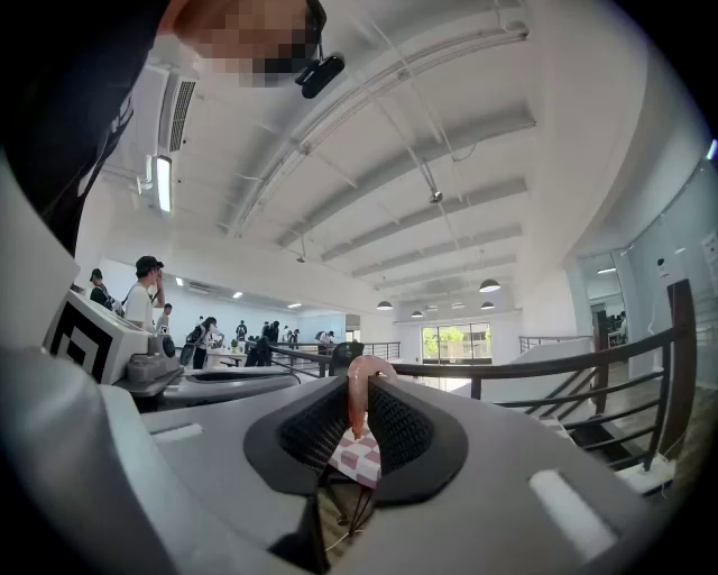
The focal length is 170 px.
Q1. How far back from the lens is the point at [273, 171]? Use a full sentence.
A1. The point at [273, 171] has a depth from the camera of 1.93 m.

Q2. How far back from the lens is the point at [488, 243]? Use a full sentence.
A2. The point at [488, 243] has a depth from the camera of 3.73 m.

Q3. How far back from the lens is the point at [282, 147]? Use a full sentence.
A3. The point at [282, 147] has a depth from the camera of 1.61 m.

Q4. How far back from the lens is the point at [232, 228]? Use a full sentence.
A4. The point at [232, 228] has a depth from the camera of 2.98 m.

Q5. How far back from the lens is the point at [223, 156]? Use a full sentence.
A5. The point at [223, 156] has a depth from the camera of 1.68 m.

